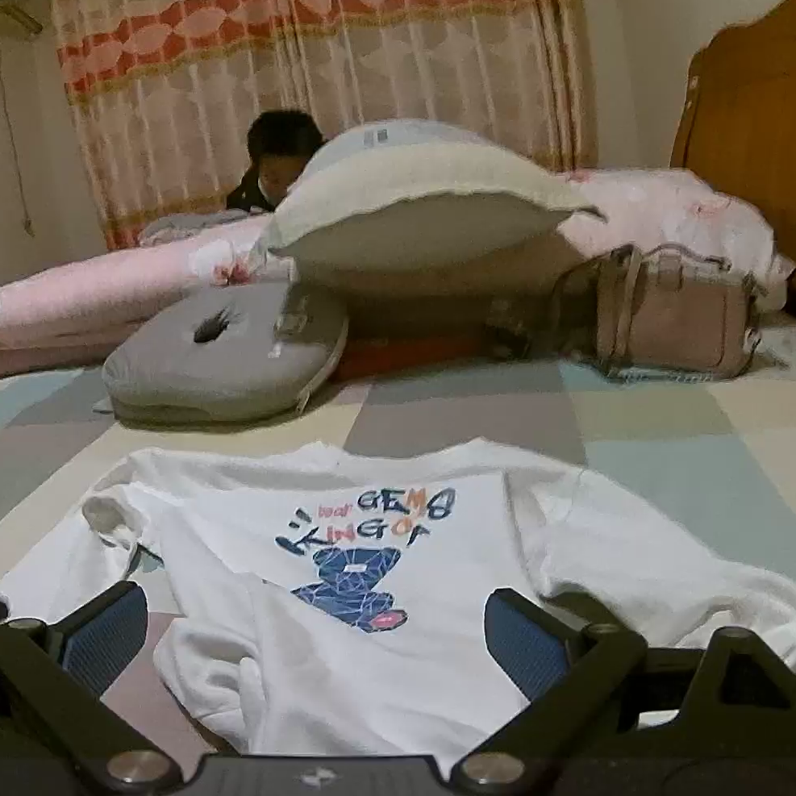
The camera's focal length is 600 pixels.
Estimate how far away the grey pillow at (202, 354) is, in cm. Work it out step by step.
Physical size ≈ 32.0 cm
Endpoints: (106, 359), (343, 347)
Size in the image = √((343 - 106)² + (359 - 347)²) = 237 px
Distance = focal length · physical size / size in the image = 600 · 32.0 / 237 = 81.0 cm
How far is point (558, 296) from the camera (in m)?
0.789
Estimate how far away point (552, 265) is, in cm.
77.6
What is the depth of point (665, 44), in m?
1.441
